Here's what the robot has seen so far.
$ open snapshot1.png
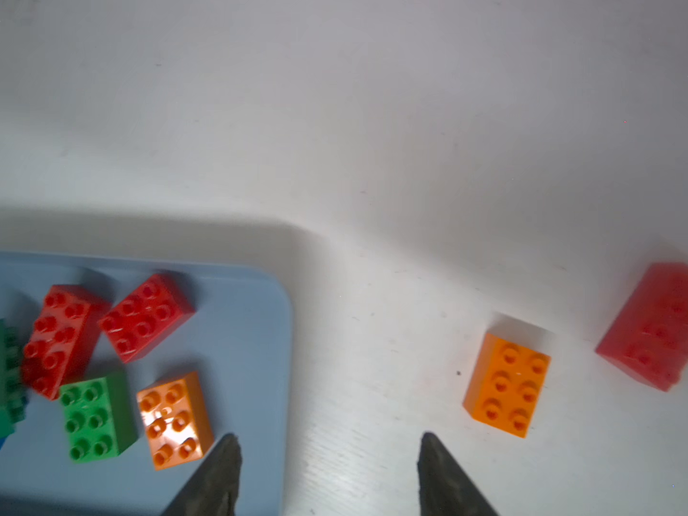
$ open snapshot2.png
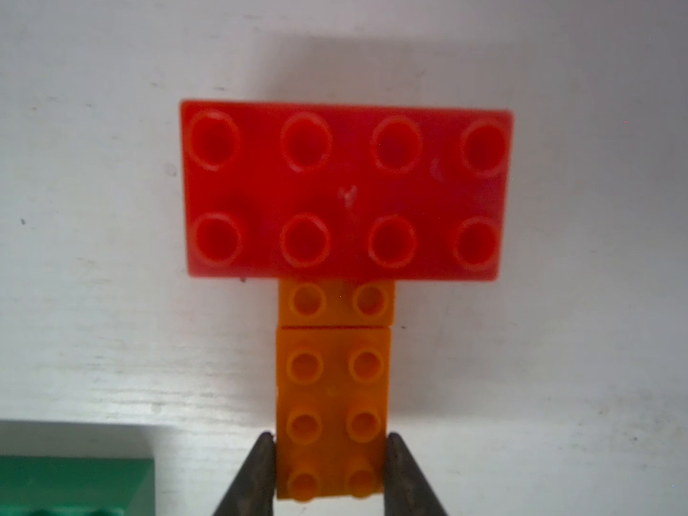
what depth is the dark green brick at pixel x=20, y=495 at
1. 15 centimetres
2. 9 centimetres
2
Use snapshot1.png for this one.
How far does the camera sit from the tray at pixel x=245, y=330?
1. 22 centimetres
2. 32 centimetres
1
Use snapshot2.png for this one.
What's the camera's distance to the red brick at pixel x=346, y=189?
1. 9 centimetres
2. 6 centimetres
2
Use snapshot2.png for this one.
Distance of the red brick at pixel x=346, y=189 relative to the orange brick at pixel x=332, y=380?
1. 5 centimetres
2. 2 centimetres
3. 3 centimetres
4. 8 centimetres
1
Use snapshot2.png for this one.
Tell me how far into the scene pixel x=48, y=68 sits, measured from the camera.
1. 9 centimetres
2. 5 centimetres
1
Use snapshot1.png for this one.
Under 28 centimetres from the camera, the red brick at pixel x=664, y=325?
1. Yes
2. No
1
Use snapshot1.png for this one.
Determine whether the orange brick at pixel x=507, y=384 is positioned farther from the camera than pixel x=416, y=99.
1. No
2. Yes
1
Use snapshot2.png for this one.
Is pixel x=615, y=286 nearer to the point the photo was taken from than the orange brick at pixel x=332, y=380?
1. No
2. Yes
1
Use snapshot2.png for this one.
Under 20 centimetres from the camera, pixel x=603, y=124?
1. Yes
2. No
1
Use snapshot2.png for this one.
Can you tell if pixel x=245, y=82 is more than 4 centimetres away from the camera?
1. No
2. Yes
2
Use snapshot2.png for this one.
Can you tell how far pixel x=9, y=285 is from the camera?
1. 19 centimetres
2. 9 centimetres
2
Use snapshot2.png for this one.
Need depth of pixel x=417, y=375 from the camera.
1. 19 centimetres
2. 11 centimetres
2
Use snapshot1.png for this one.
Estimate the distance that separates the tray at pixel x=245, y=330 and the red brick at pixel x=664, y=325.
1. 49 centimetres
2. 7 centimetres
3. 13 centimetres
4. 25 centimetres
4
